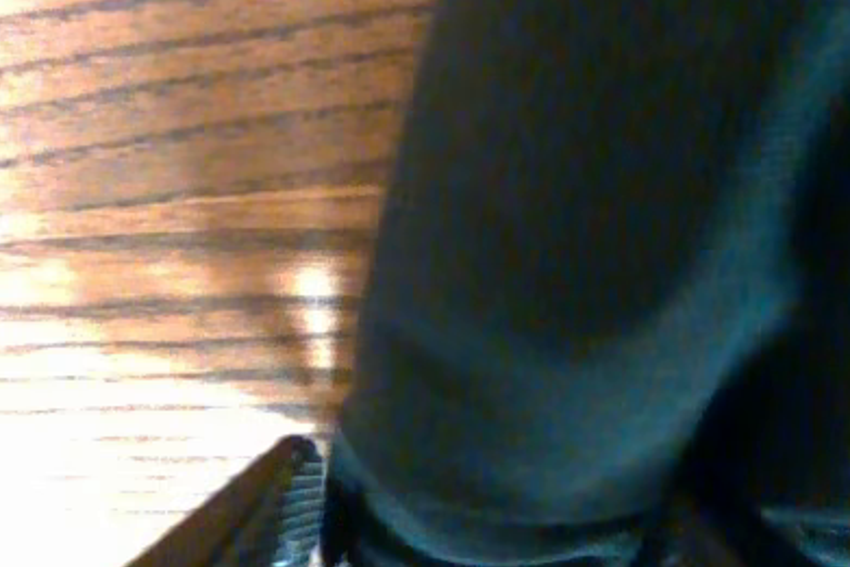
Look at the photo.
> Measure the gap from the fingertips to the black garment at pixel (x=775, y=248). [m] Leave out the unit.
0.048
